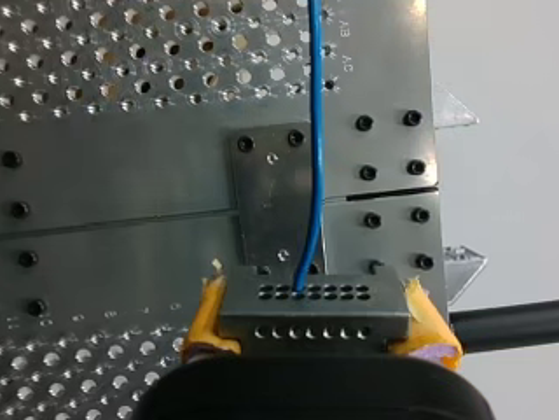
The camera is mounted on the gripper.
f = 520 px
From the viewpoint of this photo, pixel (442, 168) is three hundred forty-three millimetres away.
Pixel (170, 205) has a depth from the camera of three hundred twenty-six millimetres.
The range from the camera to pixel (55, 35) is three hundred nineteen millimetres.
